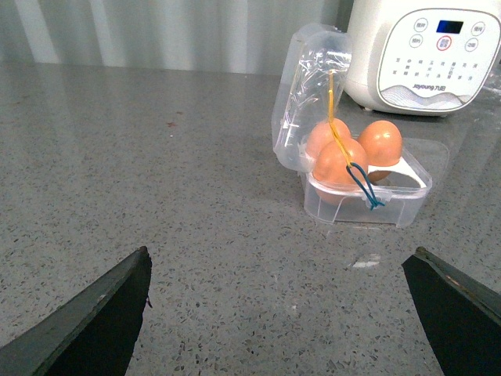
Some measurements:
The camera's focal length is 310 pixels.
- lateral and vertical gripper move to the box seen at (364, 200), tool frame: right: 0.08 metres, then down: 0.05 metres
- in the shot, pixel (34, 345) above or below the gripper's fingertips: below
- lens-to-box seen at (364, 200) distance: 0.24 metres
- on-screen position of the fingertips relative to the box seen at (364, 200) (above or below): below
